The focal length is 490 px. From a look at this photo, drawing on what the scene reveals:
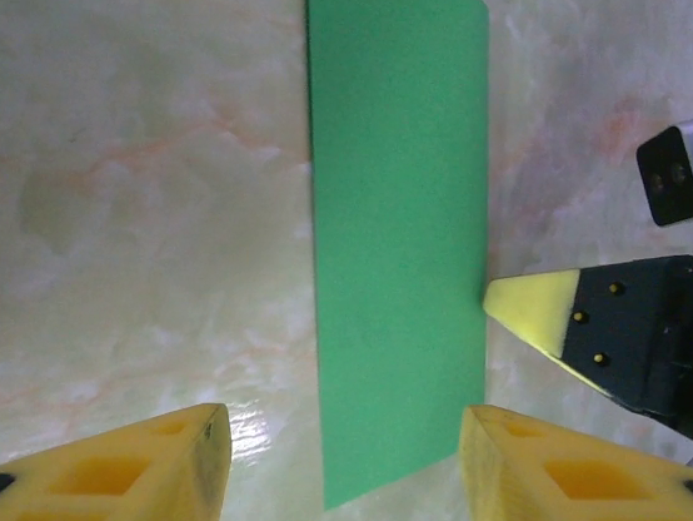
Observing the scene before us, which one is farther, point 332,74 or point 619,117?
point 619,117

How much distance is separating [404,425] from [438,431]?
0.025 meters

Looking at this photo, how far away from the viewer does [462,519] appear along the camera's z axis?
249 millimetres

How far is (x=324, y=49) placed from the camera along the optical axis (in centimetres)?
16.8

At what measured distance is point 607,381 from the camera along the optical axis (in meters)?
0.190

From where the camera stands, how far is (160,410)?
0.142 meters

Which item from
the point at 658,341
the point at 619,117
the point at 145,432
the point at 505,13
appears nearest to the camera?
the point at 145,432

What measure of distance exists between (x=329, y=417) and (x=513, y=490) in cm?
12.2

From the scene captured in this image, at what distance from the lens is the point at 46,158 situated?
0.385 feet

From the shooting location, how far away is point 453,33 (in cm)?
21.3

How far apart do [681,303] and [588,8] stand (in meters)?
0.200

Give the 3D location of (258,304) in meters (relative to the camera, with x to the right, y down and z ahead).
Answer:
(-0.029, 0.014, 0.161)

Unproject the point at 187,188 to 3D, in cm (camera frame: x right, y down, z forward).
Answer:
(-4.6, -2.1, 14.1)

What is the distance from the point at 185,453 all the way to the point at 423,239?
0.155 metres

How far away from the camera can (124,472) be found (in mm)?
72

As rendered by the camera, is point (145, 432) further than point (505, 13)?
No

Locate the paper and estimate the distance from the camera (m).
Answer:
(399, 219), 0.200 m

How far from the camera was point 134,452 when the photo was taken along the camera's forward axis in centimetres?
7.2
